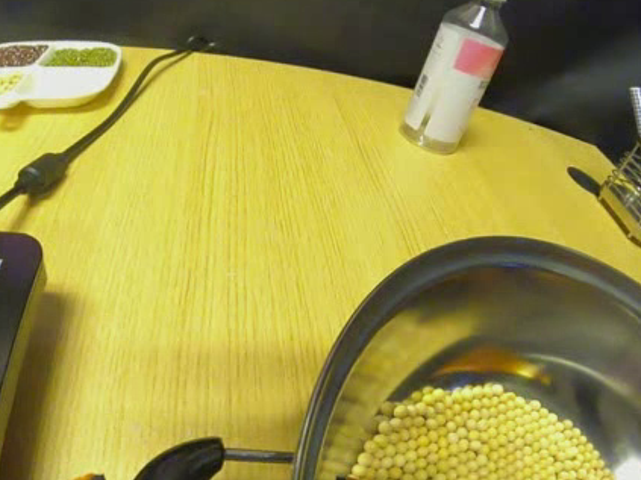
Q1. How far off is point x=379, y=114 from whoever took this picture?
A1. around 48.2 cm

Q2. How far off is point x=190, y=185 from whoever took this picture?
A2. around 30.1 cm

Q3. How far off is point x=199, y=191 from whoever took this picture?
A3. around 29.9 cm

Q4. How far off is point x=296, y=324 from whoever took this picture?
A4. around 23.6 cm

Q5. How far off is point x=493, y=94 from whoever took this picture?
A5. around 59.3 cm

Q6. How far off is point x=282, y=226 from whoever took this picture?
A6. around 29.4 cm

